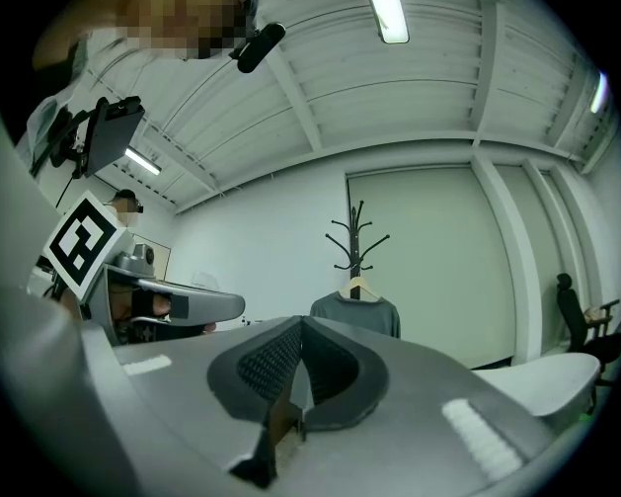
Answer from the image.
Is distance camera to the surface at x=278, y=209 smaller than 10 ft? (Y/N)

Y

Is the surface at x=198, y=155 farther from the camera than the surface at x=415, y=155, or is it the other way around?

surface at x=198, y=155

Say how far the surface at x=264, y=148 is from the surface at x=204, y=226. Use feet. Round it.

5

What's the distance between the surface at x=415, y=155 and the surface at x=278, y=209 in feet? Round it.

6

Report the depth value at the surface at x=264, y=148. Use feet. Round it.

5

What's the depth of the surface at x=204, y=226 in this frame in feet? Round it.

7

Find the depth of the surface at x=322, y=298. Use feet. Round it.

2

If I'm looking through this camera, how far away is the surface at x=326, y=296 in feet? Round it.

2

